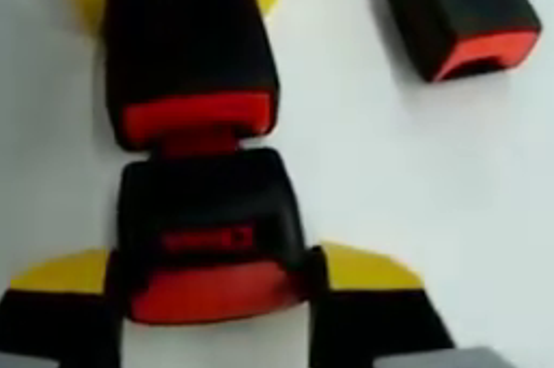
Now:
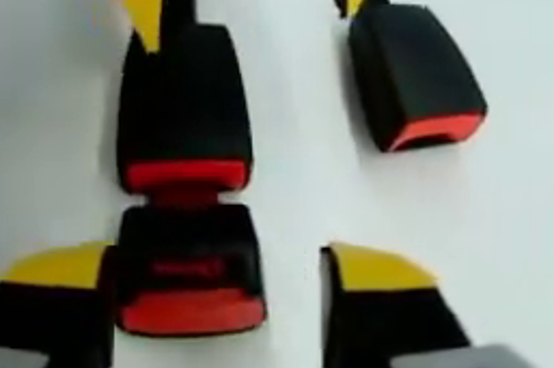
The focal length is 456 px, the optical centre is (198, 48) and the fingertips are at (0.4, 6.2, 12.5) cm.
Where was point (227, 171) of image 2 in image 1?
[250, 104]
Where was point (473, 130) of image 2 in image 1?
[526, 51]
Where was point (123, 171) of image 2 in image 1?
[122, 125]
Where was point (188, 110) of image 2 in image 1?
[194, 48]
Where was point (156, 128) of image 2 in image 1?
[156, 69]
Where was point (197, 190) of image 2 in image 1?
[214, 134]
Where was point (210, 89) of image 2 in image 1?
[218, 14]
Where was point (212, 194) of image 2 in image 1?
[232, 141]
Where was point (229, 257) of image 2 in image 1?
[257, 219]
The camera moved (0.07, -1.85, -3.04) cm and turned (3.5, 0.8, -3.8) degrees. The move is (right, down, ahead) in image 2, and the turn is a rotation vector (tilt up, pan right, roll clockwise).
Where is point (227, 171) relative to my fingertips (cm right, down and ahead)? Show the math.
Match in image 1: (250, 104)
Lens distortion: small
Corrected for the turn = (250, 104) rotated by (-3.5, -0.8, 3.8) degrees = (239, 136)
Shift in y = 136 - 171 = -35 px
Pixels from centre = 136 - 48 = 88 px
Depth = (focal length * move down - pixels from centre * move ahead) / shift = (456 * (-1.85) - 88 * (-3.04)) / (-35) = (-843.6 - (-267.52)) / (-35) = -576.08 / (-35) = 16.5 cm
Right of the camera ≈ 1.1 cm
Down from the camera ≈ 4.6 cm
From the fingertips = (right, down, depth) - fingertips = (1.1, 4.6, 16.5) - (0.4, 6.2, 12.5) = (0.7, -1.6, 4.0) cm
If I closed now, would that point be between the fingertips? no
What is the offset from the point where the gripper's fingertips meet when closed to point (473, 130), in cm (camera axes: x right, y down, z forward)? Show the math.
Match in image 1: (526, 51)
Lens distortion: too large to triangulate
Depth ≈ 17.6 cm
Right of the camera ≈ 12.4 cm
Down from the camera ≈ 3.7 cm
From the fingertips = (right, down, depth) - fingertips = (12.4, 3.7, 17.6) - (0.4, 6.2, 12.5) = (12.0, -2.5, 5.1) cm
If I closed now, would that point be between the fingertips? no
